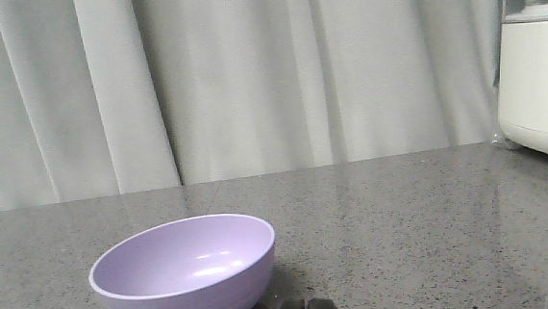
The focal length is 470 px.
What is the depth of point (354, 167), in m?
0.702
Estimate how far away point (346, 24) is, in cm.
67.9
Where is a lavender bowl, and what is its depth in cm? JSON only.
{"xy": [185, 278], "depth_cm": 39.8}
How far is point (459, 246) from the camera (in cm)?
42.2
